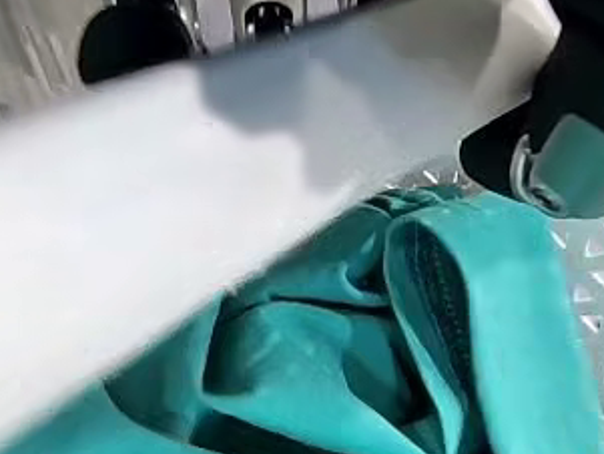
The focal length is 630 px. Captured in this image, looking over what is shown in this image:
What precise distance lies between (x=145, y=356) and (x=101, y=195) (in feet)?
0.212

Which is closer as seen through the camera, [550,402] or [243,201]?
[243,201]

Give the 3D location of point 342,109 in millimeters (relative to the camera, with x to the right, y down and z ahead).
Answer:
(6, -17, 87)

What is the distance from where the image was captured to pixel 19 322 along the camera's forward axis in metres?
0.069

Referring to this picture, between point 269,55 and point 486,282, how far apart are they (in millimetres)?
80

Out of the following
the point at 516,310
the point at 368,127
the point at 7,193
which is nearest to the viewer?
the point at 7,193

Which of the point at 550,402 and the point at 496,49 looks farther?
the point at 550,402

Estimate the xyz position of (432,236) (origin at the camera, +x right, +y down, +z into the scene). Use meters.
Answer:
(0.029, 0.002, 0.137)

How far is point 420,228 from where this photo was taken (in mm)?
138

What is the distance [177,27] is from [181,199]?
0.037m

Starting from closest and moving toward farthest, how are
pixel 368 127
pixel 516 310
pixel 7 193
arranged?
pixel 7 193, pixel 368 127, pixel 516 310

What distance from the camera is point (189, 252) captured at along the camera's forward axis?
0.257ft

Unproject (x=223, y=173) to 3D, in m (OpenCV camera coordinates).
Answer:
(-0.010, -0.007, 0.080)

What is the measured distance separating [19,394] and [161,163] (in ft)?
0.095

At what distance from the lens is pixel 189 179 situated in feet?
0.254

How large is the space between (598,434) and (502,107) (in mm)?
93

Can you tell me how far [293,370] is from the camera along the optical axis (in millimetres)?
129

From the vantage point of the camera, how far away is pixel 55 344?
71mm

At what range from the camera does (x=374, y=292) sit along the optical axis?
143mm

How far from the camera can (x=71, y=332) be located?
0.237 ft

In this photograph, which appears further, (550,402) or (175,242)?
(550,402)

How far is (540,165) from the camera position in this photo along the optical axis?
0.099 meters

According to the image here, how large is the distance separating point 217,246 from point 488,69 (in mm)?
54
